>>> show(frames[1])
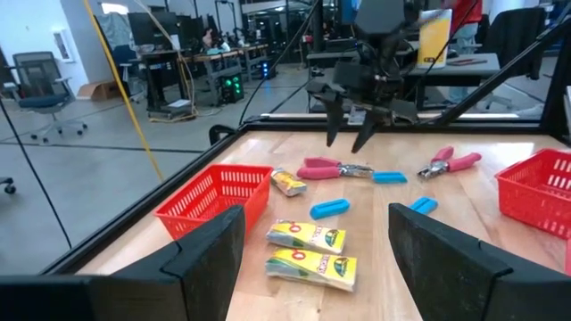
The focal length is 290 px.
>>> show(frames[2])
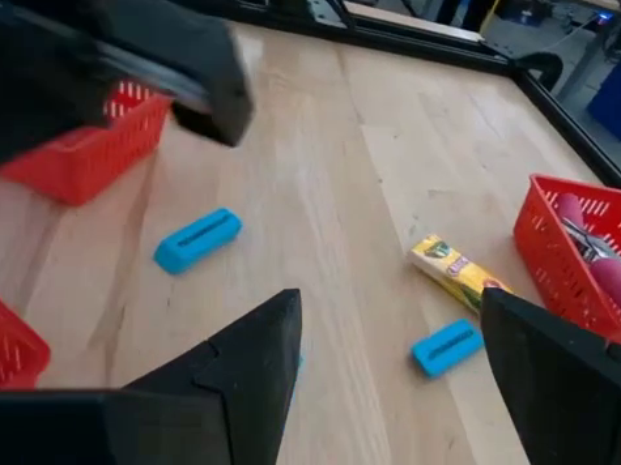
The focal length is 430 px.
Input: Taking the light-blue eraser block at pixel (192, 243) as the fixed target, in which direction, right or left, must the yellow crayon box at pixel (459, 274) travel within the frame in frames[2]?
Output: left
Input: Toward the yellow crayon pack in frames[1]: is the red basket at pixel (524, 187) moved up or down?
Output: down
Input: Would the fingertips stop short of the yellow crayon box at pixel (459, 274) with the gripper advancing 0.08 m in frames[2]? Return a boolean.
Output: true
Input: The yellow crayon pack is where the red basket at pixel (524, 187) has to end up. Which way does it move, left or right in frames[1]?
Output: left
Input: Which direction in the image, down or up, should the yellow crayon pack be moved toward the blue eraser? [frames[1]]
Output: up
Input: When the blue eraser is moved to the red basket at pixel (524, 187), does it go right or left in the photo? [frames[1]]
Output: right
